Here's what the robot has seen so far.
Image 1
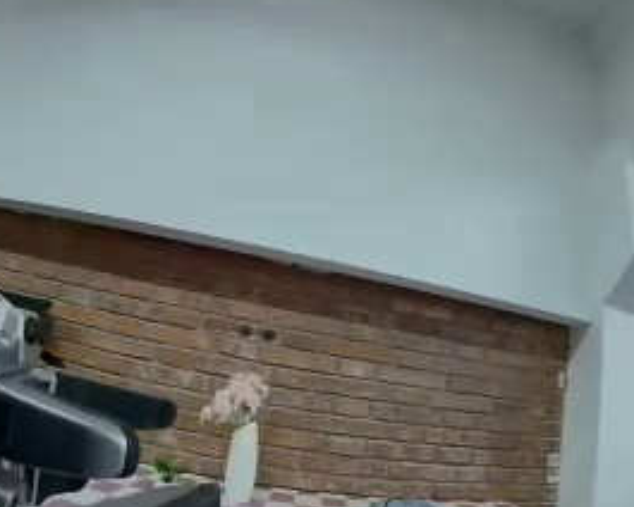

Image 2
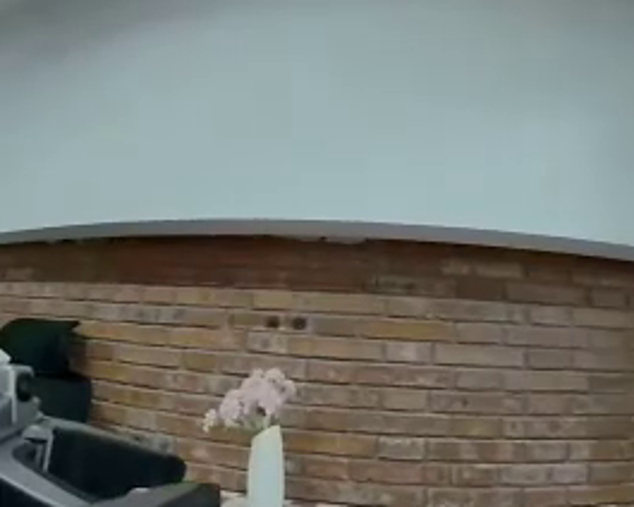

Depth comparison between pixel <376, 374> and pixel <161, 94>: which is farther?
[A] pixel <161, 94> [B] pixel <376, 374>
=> A
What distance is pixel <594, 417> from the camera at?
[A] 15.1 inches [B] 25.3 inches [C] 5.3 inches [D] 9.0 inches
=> B
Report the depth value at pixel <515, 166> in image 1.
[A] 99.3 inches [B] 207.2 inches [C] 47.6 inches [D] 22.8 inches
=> C
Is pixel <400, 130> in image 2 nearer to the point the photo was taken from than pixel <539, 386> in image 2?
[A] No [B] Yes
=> A
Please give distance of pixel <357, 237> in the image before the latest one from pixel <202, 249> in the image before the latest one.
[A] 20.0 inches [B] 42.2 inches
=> A
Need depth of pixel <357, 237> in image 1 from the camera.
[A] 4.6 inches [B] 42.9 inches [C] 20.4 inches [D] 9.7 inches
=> B
